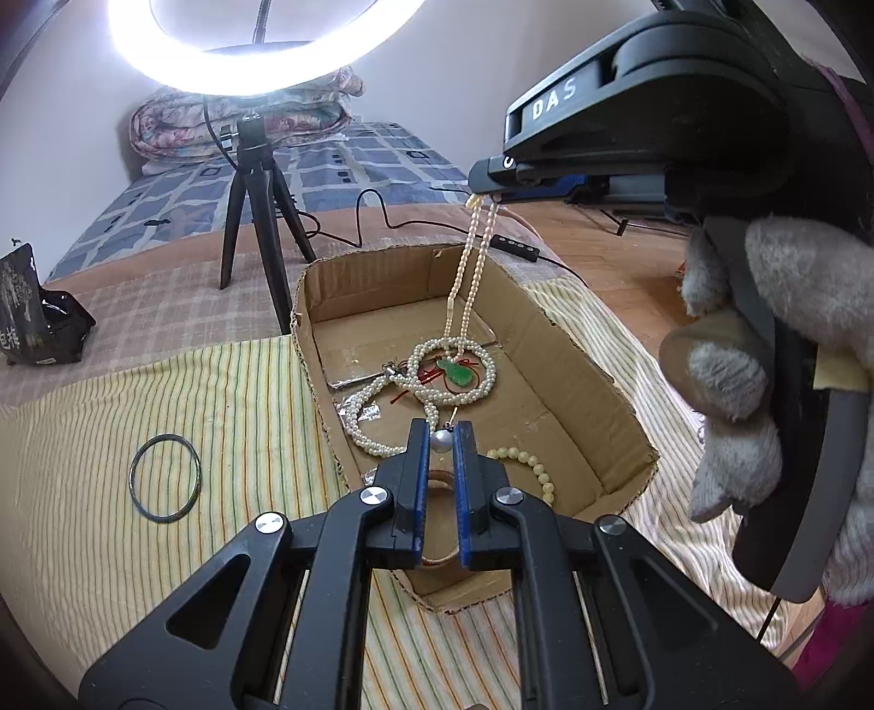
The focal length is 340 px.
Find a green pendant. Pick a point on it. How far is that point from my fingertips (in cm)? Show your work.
Where the fingertips would meet: pixel (437, 432), depth ≈ 13.1 cm
Green pendant: pixel (462, 376), depth ≈ 26.8 cm
Ahead = object depth - fingertip depth = 26.8 - 13.1 = 13.7 cm
Right of the fingertips ≈ 2.0 cm
Down from the fingertips ≈ -0.9 cm
Distance = √(ahead² + right² + down²) = √(13.7² + 2.0² + (-0.9)²) = 13.9 cm
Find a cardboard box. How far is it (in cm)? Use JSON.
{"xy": [365, 306], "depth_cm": 30.8}
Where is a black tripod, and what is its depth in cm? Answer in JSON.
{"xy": [259, 176], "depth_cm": 22.6}
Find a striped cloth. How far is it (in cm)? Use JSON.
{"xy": [271, 442], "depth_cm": 20.9}
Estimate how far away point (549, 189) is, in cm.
13.2
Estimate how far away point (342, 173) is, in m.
0.662
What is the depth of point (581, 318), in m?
0.350
